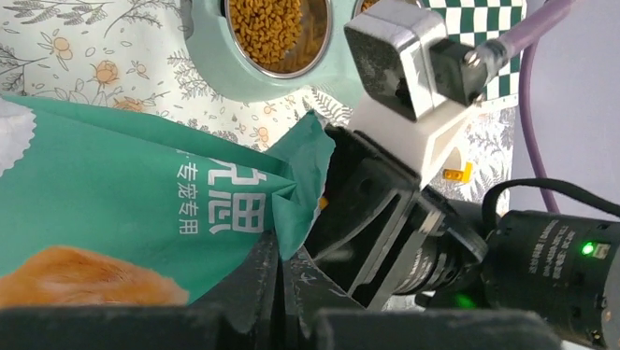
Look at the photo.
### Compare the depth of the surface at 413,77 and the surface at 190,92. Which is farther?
surface at 190,92

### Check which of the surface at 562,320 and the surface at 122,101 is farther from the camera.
surface at 122,101

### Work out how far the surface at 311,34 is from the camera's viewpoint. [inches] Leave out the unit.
16.5

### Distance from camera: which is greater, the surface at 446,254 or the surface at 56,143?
surface at 446,254

